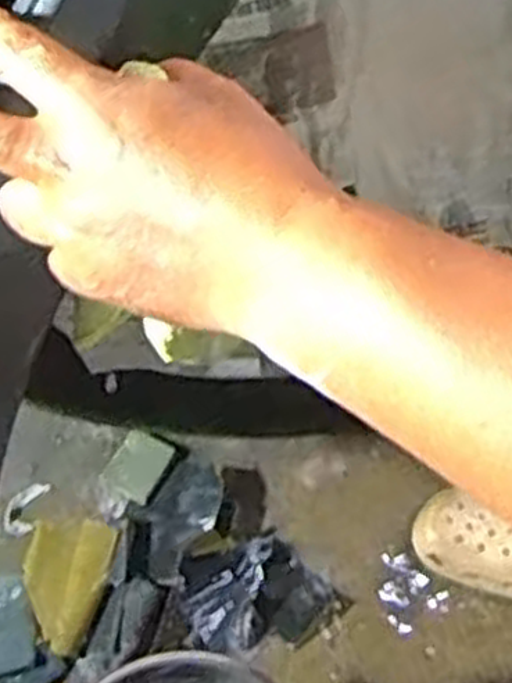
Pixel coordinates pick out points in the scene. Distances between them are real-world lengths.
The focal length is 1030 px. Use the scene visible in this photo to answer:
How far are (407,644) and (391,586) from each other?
65mm

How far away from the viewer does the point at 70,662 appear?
107.8 centimetres

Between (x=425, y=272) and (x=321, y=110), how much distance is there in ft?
1.602

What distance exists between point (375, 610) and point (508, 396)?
91.6cm

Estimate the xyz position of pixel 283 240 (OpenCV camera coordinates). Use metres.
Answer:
(0.009, -0.032, 0.323)

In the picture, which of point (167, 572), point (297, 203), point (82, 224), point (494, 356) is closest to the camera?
point (494, 356)

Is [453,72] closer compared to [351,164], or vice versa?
[453,72]

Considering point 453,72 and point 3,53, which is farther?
point 453,72

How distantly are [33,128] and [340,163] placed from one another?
49.1 cm

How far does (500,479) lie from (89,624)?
0.889 m

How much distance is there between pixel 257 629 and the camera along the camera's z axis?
3.662ft

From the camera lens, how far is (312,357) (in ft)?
1.053

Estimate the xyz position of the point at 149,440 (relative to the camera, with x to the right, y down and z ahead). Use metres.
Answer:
(-0.126, 0.116, 1.217)

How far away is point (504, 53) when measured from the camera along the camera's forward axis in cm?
72.9

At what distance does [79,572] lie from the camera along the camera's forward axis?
1.134 metres

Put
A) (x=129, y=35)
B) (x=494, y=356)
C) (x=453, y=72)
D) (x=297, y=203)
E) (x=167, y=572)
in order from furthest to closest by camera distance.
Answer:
(x=167, y=572), (x=453, y=72), (x=129, y=35), (x=297, y=203), (x=494, y=356)

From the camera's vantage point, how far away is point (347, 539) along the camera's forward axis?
118.3cm

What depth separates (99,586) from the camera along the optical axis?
1123 mm

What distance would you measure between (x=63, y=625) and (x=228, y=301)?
83.4 cm

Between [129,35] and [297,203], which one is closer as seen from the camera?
[297,203]

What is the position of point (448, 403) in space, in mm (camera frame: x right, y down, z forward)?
(54, 17, 290)

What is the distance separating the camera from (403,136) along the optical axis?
79.9cm

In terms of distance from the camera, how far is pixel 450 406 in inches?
11.39
